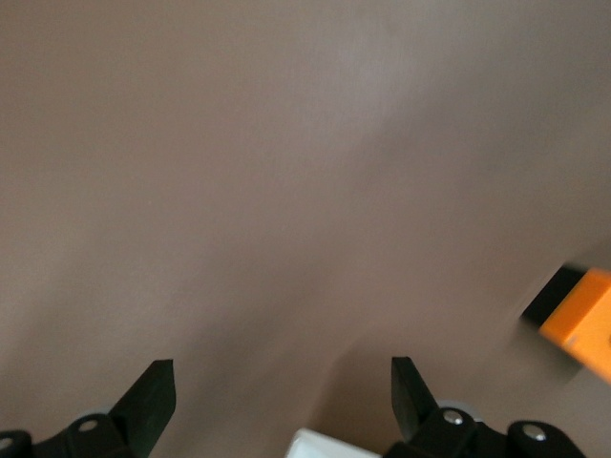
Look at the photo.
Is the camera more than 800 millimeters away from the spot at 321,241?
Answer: No
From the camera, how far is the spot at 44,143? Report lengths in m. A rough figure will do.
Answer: 0.34
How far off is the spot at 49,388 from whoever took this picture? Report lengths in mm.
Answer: 369
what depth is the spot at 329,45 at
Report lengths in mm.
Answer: 339
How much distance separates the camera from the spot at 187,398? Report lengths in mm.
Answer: 376
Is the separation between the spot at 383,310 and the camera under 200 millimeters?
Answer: No
